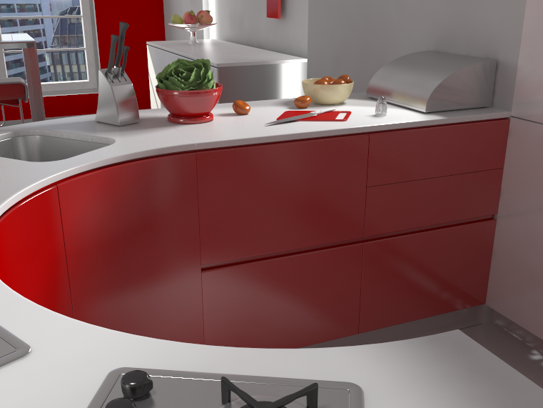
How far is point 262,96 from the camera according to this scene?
4003mm

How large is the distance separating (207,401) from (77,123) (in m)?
1.66

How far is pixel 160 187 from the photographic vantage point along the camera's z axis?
1.86 m

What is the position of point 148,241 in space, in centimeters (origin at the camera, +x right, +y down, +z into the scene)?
(-37, 11, 188)

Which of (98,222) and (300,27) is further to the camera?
(300,27)

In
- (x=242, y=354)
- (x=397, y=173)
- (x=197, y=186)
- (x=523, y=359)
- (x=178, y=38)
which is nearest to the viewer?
(x=242, y=354)

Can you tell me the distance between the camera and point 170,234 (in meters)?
1.92

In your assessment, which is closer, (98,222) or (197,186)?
(98,222)

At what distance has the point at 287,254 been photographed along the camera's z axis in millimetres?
2142

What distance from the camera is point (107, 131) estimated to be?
2037 mm

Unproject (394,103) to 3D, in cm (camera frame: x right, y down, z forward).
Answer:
(47, -39, 246)

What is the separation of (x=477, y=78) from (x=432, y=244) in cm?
63

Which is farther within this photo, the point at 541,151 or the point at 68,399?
the point at 541,151

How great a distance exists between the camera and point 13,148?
2.06m

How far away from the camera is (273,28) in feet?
15.2

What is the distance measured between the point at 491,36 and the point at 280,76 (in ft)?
5.92

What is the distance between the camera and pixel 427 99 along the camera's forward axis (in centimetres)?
229

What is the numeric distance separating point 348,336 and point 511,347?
64 cm

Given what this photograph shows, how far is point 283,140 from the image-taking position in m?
1.99

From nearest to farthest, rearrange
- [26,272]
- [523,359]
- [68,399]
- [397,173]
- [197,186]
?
[68,399] < [26,272] < [197,186] < [397,173] < [523,359]

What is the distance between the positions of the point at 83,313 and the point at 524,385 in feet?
4.25

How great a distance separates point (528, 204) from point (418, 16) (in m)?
0.97

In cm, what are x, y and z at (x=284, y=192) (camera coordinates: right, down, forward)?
(4, -4, 205)
